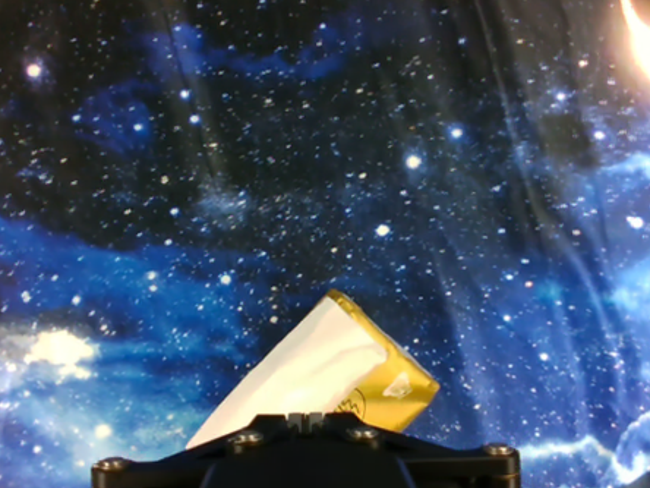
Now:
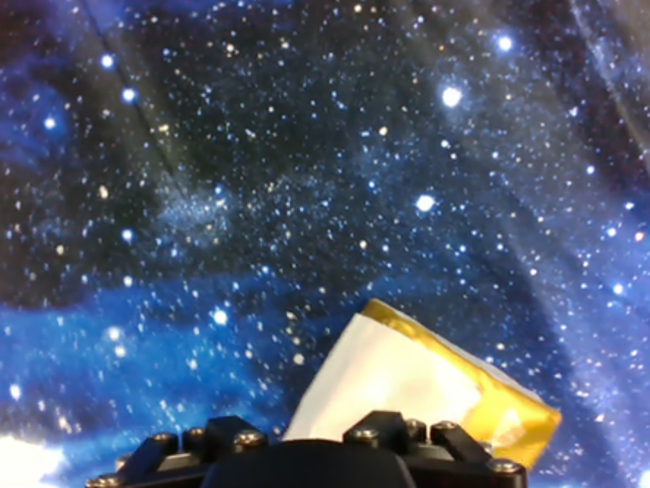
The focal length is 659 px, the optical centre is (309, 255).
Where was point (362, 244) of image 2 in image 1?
[333, 249]
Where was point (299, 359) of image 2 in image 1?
[274, 320]
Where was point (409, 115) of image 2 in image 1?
[382, 168]
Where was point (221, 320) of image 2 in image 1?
[226, 281]
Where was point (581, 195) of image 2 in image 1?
[491, 247]
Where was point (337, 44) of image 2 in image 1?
[341, 112]
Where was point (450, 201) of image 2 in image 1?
[399, 232]
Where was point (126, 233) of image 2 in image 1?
[173, 210]
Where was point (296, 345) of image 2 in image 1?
[273, 309]
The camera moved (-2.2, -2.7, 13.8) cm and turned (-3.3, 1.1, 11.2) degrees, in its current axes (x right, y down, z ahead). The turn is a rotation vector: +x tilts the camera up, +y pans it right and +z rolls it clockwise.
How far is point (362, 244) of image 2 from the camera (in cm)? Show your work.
Same point in image 1: (333, 249)
Lens distortion: small
Without the rotation = (333, 249) rotated by (3.3, -1.1, -11.2) degrees = (315, 208)
Shift in x = 315 - 362 = -47 px
Pixels from centre = 315 - 309 = 6 px
Depth = (focal length · move right - pixels from centre · move ahead) / shift = (659 · (-2.2) - 6 · 13.8) / (-47) = (-1449.8 - 82.8) / (-47) = -1532.6 / (-47) = 32.6 cm
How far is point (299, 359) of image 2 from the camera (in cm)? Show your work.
Same point in image 1: (274, 320)
Lens distortion: small
Without the rotation = (274, 320) rotated by (3.3, -1.1, -11.2) degrees = (271, 289)
Shift in y = 289 - 359 = -70 px
Pixels from centre = 289 - 255 = 34 px
Depth = (focal length · move down - pixels from centre · move ahead) / shift = (659 · (-2.7) - 34 · 13.8) / (-70) = (-1779.3 - 469.2) / (-70) = -2248.5 / (-70) = 32.1 cm
